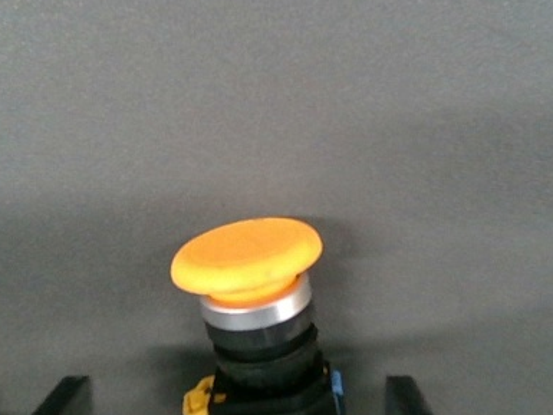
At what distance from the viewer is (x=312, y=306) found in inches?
5.90

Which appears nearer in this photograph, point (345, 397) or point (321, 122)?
point (321, 122)

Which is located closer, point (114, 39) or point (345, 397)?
point (114, 39)

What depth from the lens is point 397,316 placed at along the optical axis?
0.550 ft

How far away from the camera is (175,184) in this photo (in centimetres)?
15.9

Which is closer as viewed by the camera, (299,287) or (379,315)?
(299,287)

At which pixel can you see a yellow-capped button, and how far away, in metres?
[263,339], 0.144 metres

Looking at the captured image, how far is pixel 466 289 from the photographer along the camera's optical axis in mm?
165

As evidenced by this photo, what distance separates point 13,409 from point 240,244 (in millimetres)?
99

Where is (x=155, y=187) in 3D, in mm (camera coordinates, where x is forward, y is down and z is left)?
(159, -6, 35)

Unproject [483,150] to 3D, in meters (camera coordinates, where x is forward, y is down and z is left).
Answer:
(0.154, -0.016, -0.057)

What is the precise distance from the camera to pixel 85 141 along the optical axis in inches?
6.16

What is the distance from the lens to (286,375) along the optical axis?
14.7cm

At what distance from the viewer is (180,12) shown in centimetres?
14.7

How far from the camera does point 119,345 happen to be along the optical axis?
172mm

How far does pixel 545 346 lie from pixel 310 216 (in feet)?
0.267

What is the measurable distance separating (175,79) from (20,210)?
0.061 meters

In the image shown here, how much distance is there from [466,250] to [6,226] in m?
0.135
